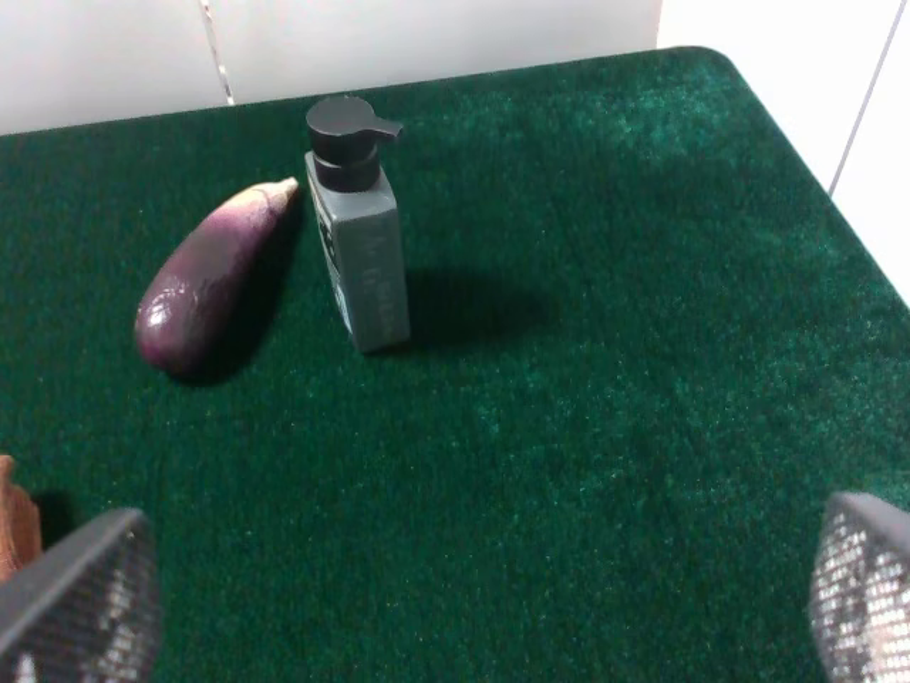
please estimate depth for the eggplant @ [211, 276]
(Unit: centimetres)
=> Depth: 48.1 centimetres.
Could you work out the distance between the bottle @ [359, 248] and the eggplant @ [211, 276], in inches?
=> Straight line: 4.0 inches.
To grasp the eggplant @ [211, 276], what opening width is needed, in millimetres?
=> Somewhere near 44 millimetres.
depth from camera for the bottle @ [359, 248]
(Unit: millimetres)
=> The bottle @ [359, 248] sits about 430 millimetres away.
